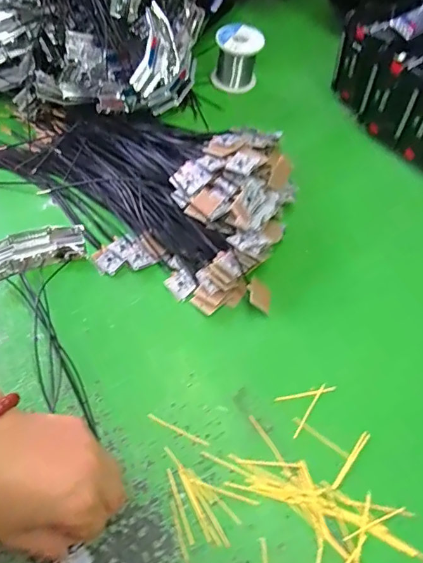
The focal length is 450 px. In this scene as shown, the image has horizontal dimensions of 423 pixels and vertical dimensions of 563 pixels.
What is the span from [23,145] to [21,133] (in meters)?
0.030

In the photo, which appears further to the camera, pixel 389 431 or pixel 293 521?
pixel 389 431

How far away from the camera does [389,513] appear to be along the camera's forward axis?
34.9cm

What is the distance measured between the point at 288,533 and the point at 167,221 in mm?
293

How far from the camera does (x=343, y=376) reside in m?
0.406

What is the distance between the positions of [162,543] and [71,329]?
18.7 cm

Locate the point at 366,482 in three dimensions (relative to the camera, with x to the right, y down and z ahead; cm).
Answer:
(11.7, 15.2, 35.9)

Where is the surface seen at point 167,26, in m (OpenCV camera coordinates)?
(-0.055, -0.312, 0.539)

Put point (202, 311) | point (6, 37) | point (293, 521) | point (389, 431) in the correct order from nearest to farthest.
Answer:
point (293, 521), point (389, 431), point (202, 311), point (6, 37)

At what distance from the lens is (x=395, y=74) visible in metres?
0.498

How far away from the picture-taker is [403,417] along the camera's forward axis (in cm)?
39.1

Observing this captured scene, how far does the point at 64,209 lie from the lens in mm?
485

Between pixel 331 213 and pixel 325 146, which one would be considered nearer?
pixel 331 213

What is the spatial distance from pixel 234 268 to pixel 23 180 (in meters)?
0.267

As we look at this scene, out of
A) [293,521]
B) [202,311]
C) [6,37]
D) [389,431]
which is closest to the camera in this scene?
[293,521]

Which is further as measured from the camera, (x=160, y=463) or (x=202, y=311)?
(x=202, y=311)

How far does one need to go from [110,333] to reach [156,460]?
0.119 meters

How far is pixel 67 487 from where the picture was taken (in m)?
0.265

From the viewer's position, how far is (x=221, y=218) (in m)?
0.449

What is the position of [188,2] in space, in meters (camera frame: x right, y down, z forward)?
(-0.029, -0.345, 0.543)

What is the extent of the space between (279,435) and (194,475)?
7.6 centimetres

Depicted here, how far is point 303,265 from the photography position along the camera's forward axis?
0.473 m

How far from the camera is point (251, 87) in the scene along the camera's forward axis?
24.66 inches
